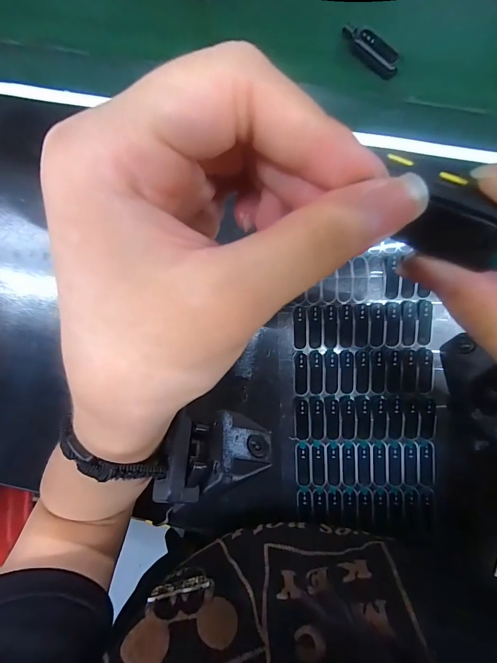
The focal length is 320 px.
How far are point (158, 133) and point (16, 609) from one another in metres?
0.233

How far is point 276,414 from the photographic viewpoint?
0.942 feet

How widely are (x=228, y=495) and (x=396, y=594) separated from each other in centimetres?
15.2

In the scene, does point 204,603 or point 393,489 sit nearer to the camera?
point 204,603

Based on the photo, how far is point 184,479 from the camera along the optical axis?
0.462 feet

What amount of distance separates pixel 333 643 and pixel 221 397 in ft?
0.562

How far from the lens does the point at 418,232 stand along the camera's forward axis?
88 millimetres

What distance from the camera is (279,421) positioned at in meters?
0.287

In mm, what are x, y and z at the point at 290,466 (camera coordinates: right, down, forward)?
(37, 121, 288)

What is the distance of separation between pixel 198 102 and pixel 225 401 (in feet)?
0.815

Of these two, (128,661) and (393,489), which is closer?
(128,661)

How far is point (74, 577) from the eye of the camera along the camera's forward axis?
0.617 ft

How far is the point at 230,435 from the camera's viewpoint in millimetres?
145

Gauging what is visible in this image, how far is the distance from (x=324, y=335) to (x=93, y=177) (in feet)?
0.783

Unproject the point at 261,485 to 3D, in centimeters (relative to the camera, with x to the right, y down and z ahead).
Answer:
(1.2, 14.0, 29.4)

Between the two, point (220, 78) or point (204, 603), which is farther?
point (204, 603)

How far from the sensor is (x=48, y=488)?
219 mm

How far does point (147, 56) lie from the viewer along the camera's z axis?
2.955 feet

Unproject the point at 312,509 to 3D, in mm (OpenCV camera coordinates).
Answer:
(56, 158, 286)

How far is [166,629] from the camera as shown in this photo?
0.550 feet

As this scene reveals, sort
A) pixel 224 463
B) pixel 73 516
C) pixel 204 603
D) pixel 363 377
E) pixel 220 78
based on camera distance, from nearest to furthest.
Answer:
pixel 220 78 < pixel 224 463 < pixel 204 603 < pixel 73 516 < pixel 363 377

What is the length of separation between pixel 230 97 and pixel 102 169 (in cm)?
2.9

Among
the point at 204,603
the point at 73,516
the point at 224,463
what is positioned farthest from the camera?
the point at 73,516
